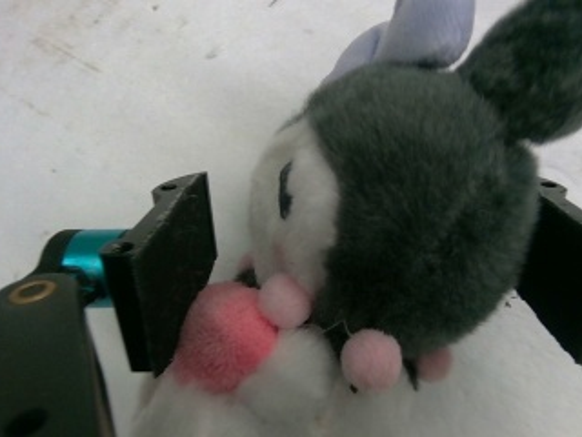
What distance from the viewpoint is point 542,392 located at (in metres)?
0.103

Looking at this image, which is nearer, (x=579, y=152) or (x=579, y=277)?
(x=579, y=277)

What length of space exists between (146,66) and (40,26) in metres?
0.045

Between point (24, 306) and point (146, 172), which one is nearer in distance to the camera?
point (24, 306)

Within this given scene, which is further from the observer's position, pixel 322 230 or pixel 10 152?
pixel 10 152

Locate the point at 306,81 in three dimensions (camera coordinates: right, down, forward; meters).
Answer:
(0.006, -0.048, 0.138)

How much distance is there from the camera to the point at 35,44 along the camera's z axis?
5.85 inches

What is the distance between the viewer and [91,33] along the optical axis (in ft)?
0.489

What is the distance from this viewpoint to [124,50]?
14.6 centimetres

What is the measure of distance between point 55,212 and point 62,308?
0.074m

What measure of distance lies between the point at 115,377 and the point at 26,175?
7.1cm

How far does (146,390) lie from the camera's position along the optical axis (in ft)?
0.362

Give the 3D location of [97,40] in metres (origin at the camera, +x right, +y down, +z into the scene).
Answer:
(-0.070, -0.064, 0.148)

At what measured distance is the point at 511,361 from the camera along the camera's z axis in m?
0.106

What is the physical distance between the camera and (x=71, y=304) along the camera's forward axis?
0.066 m

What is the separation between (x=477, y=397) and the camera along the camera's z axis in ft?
0.340

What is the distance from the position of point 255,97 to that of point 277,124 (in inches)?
0.53

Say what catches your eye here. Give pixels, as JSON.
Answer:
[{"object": "small plush bunny", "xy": [391, 237]}]
